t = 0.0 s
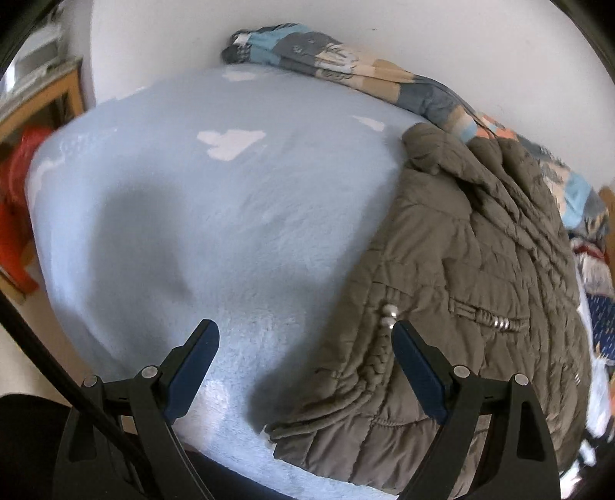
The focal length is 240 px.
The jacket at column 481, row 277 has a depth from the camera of 17.9cm.
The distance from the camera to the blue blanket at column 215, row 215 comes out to 19.8cm.
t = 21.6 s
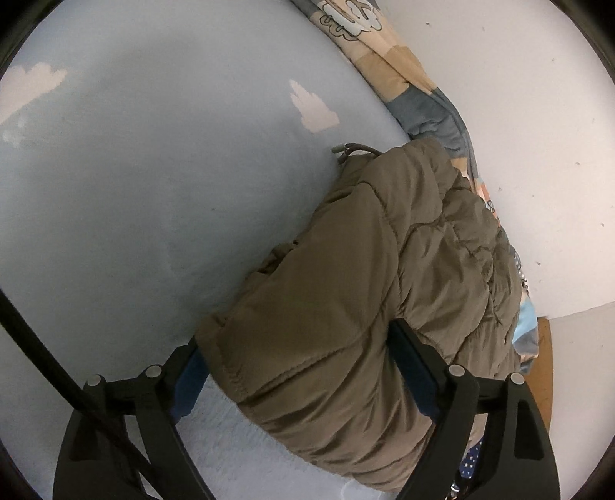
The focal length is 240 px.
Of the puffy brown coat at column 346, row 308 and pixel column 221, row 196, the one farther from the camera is pixel column 221, row 196.
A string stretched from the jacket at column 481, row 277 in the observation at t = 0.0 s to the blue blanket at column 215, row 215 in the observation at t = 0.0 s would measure 25.3cm.
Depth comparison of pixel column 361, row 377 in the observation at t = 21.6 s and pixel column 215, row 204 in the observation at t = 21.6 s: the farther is pixel column 215, row 204 in the observation at t = 21.6 s.
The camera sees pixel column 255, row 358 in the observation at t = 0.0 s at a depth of 14.0cm.
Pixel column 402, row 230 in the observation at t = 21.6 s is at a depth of 11.4cm.
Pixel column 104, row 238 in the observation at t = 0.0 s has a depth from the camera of 15.9cm.
